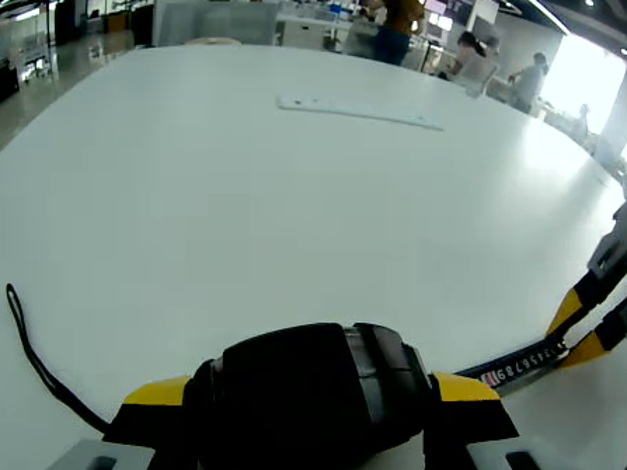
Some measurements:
Prompt: How far back from the lens is the surface at column 547, row 191?
Response: 41.9 centimetres.

Prompt: camera-to-surface at column 271, row 44 minus camera-to-surface at column 486, row 365?
Response: 78.8 centimetres.

Prompt: Estimate how far from the lens the surface at column 567, row 235 is.
Response: 32.3 centimetres.

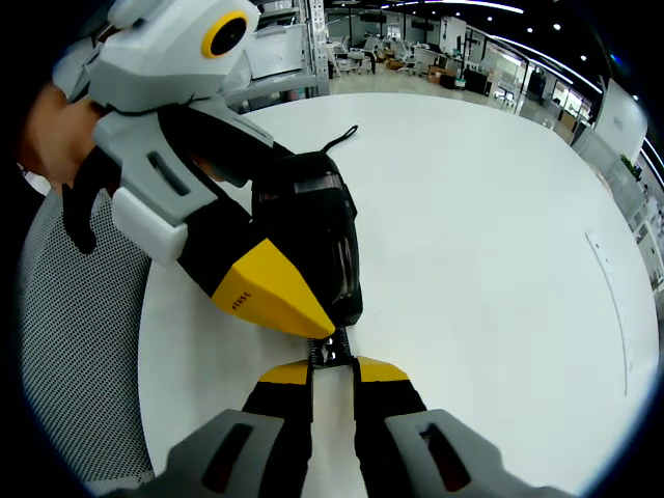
Prompt: How far back from the lens is the surface at column 492, row 214?
Response: 18.0 centimetres.

Prompt: Estimate how far from the lens the surface at column 435, row 275 is.
Response: 15.1 centimetres.

